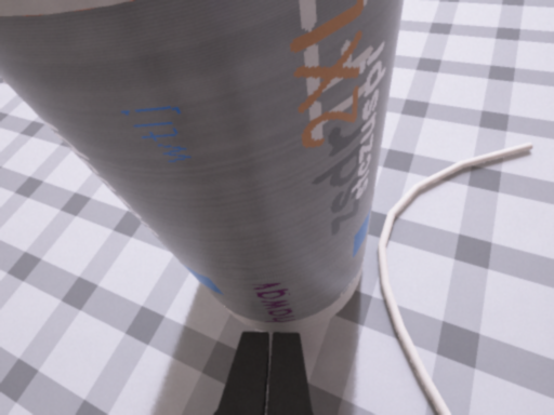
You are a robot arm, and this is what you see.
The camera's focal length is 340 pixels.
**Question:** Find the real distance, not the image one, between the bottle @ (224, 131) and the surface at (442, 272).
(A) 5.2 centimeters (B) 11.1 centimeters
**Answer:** (B)

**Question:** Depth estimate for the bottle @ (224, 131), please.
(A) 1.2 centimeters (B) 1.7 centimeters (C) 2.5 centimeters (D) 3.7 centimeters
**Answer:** (D)

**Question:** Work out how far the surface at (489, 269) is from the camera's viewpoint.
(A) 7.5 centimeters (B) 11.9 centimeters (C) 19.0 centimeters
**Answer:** (B)

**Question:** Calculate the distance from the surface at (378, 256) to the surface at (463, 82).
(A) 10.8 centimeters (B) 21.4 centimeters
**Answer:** (A)

